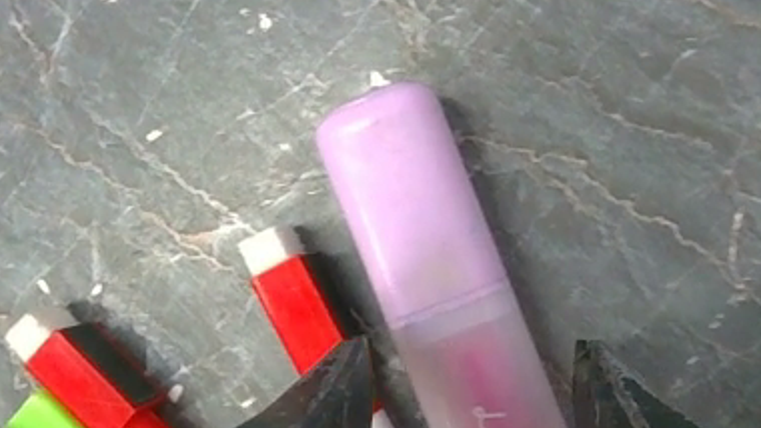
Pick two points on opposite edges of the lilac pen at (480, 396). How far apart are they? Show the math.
Real span ≈ 2.3 cm
Endpoints: (425, 419), (544, 372)
Span in the image = sqrt((544 - 425)^2 + (419 - 372)^2) = 128 px
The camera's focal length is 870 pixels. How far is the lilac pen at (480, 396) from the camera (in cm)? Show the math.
Distance from the camera = focal length * real span / span in the image = 870 * 2.3 / 128 = 15.6 cm
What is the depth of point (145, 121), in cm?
17.7
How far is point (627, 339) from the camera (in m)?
0.17
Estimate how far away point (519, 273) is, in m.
0.17
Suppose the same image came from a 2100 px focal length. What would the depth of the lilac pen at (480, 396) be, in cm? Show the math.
Distance from the camera = focal length * real span / span in the image = 2100 * 2.3 / 128 = 37.7 cm
